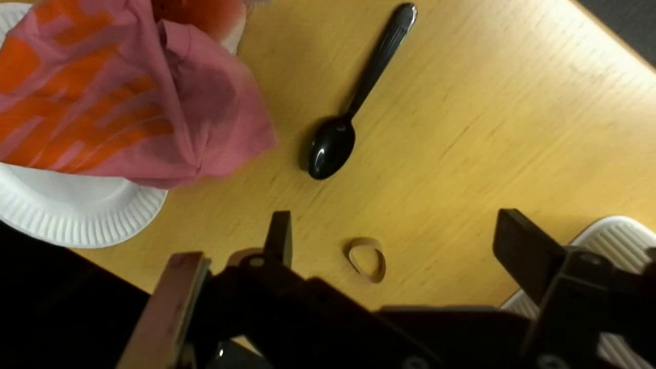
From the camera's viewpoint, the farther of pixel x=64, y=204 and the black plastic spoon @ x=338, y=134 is pixel x=64, y=204.
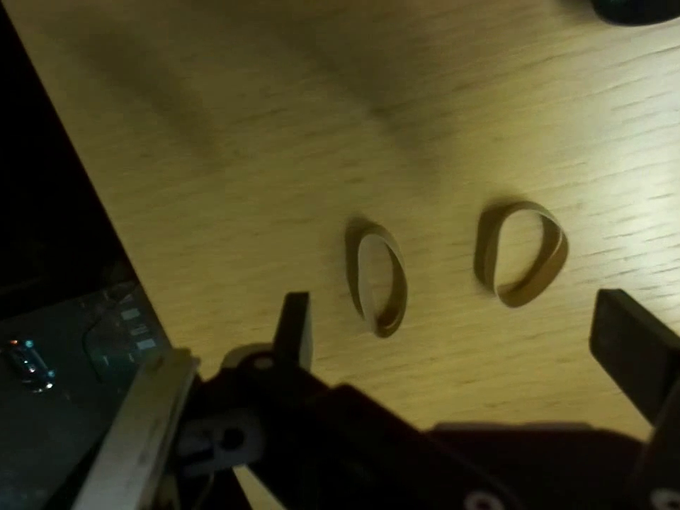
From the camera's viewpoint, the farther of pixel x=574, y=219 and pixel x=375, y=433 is pixel x=574, y=219.
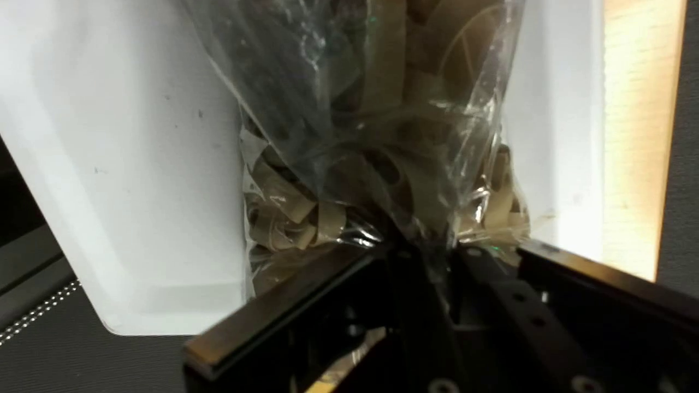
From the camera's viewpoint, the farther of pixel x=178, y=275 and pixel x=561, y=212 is pixel x=178, y=275.
